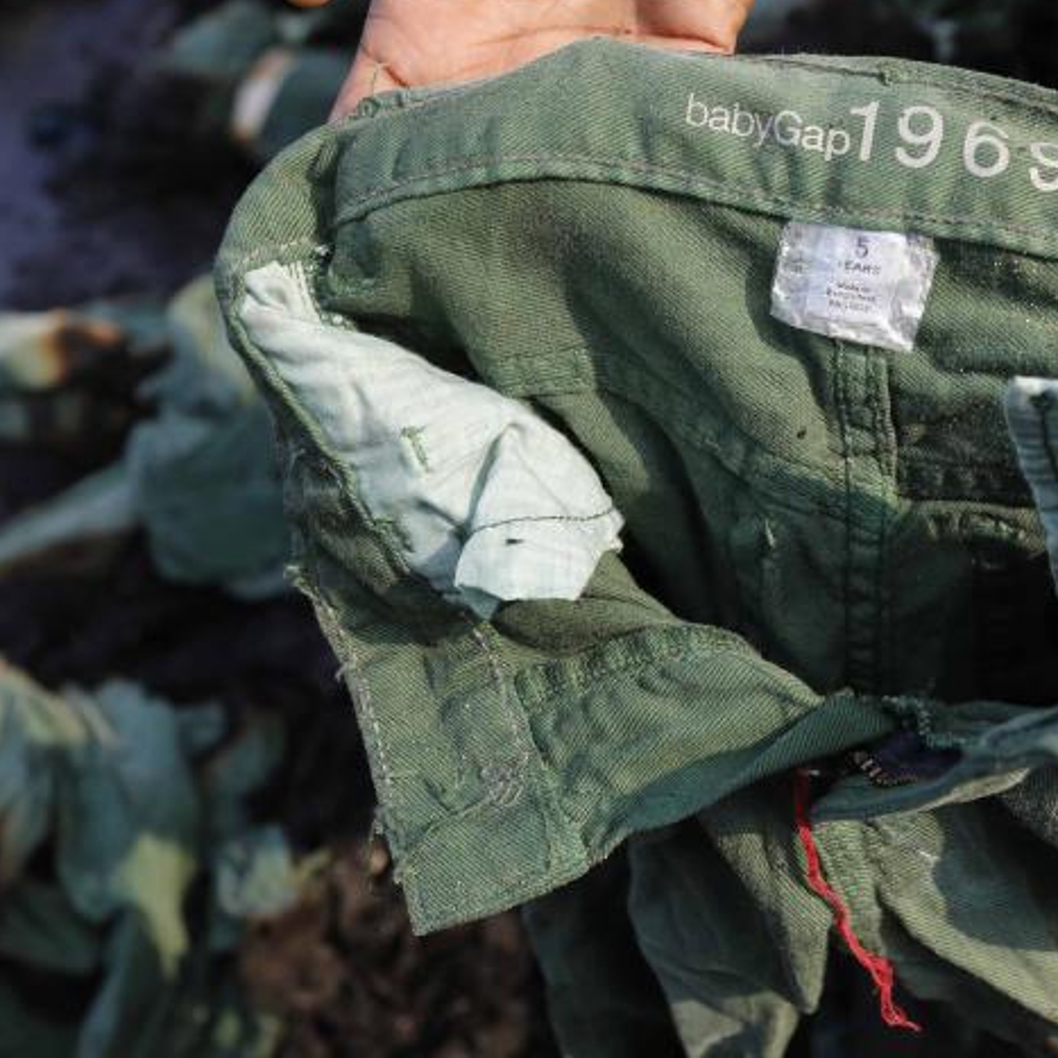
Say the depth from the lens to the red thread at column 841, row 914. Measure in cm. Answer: Approximately 36.2 centimeters.
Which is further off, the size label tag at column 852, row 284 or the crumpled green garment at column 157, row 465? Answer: The crumpled green garment.
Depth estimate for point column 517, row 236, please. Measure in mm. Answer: Approximately 356 millimeters.
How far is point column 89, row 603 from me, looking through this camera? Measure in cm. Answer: Approximately 76.3 centimeters.
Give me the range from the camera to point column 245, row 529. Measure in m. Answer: Approximately 0.740 meters.
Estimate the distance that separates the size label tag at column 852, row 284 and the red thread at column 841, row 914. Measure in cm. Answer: Approximately 12.6 centimeters.
